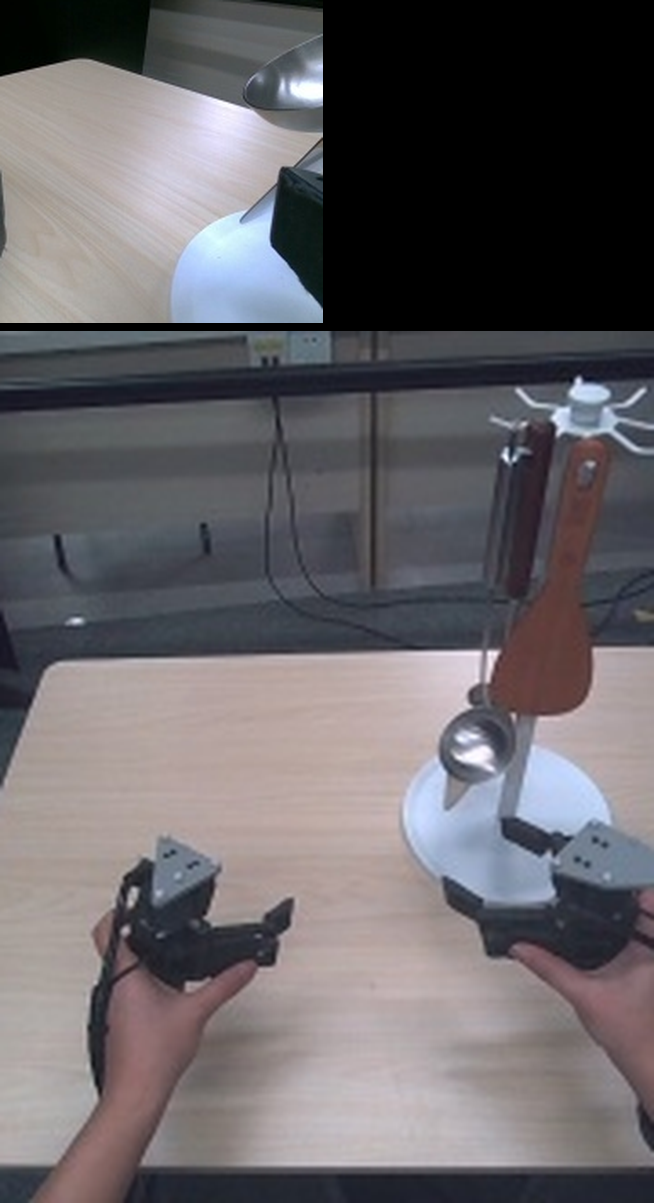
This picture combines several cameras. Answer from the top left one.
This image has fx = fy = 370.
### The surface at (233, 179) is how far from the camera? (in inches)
I'd estimate 14.0 inches.

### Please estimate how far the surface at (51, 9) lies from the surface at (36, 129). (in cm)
I'd say 123.5 centimetres.

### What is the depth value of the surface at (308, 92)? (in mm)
About 170 millimetres from the camera.

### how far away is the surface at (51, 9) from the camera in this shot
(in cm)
145.7 centimetres from the camera.

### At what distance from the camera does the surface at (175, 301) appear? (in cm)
About 21.4 centimetres.

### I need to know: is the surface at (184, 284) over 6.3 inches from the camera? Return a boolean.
true

